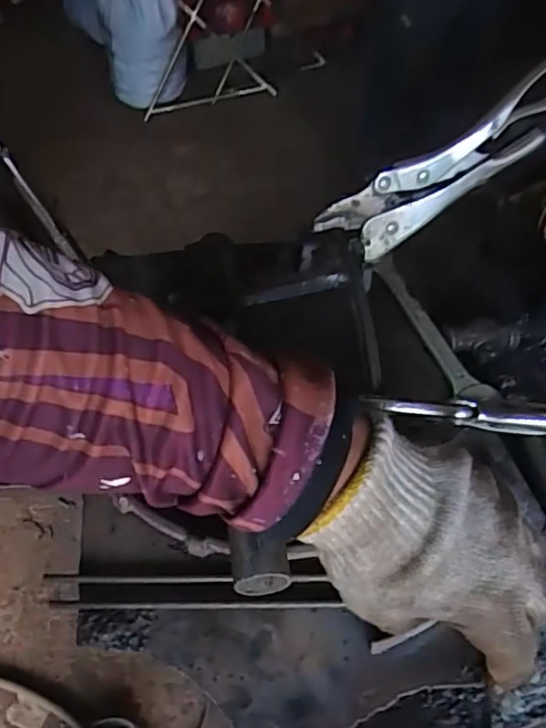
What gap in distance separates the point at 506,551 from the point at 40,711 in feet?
3.537

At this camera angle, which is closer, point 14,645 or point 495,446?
point 495,446

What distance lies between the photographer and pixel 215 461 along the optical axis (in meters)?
0.231

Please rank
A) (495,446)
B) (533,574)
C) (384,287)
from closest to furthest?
(533,574), (495,446), (384,287)

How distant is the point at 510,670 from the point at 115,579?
0.736 ft

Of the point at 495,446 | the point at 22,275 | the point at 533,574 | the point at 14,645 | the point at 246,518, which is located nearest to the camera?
the point at 22,275

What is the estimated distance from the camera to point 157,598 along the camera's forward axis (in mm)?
353

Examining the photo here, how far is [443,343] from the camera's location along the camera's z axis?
0.489 meters

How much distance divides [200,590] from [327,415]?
0.573 feet

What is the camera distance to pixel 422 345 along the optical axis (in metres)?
0.501

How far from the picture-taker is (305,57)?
2.650m

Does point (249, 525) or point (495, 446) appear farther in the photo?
point (495, 446)

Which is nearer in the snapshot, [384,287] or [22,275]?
[22,275]

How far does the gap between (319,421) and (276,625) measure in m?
0.169

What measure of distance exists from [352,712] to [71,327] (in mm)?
254

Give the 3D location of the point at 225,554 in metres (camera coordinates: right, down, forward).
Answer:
(-0.030, 0.119, 0.375)

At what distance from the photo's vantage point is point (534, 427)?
1.046 feet

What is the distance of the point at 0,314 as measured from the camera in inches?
7.74

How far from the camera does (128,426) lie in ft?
0.714

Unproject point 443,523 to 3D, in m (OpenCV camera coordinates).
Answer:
(0.075, 0.070, 0.267)

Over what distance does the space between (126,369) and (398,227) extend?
0.811 ft

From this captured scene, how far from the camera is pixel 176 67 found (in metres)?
2.399

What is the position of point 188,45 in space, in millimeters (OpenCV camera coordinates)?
(-309, -1137, 2366)
